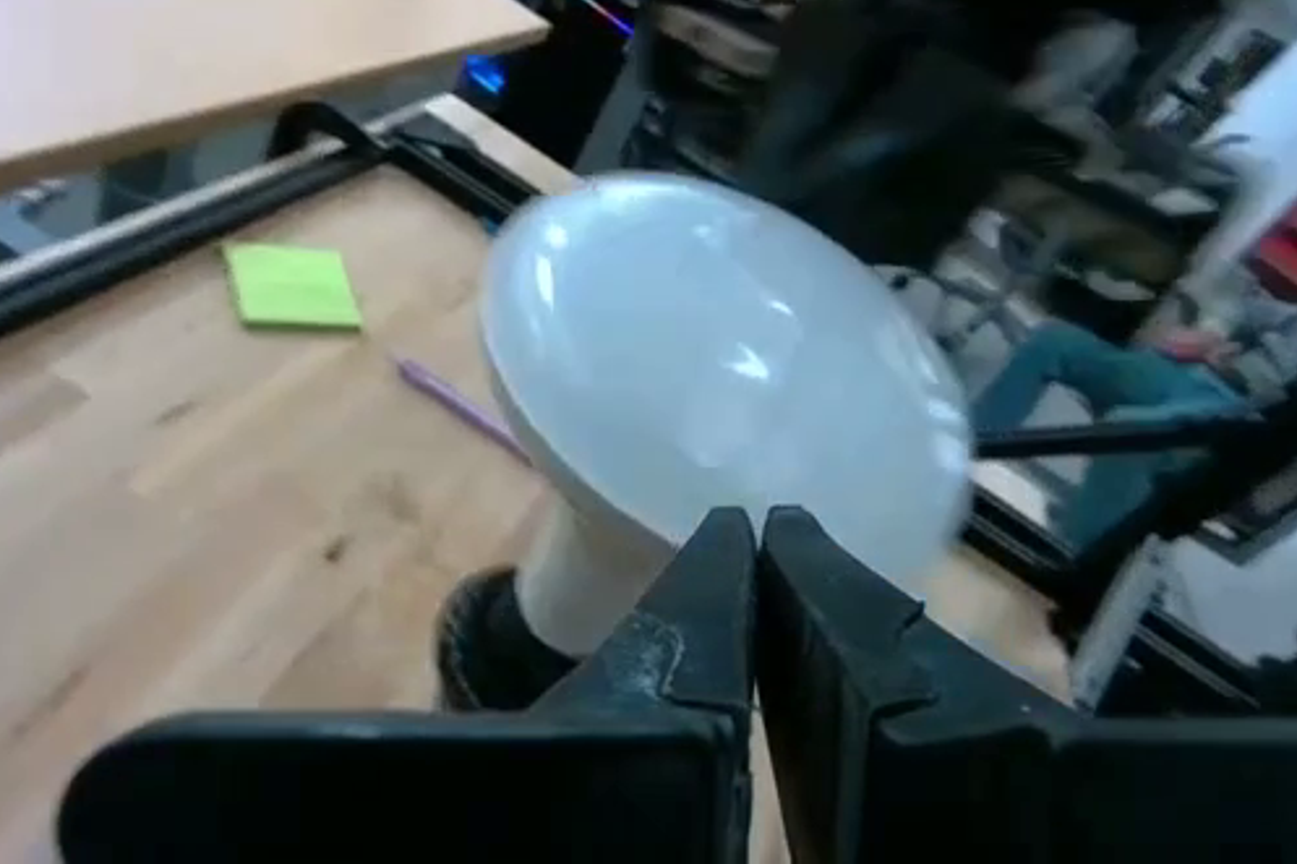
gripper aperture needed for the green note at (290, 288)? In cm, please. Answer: roughly 7.4 centimeters
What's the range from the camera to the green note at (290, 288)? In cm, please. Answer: roughly 55.7 centimeters
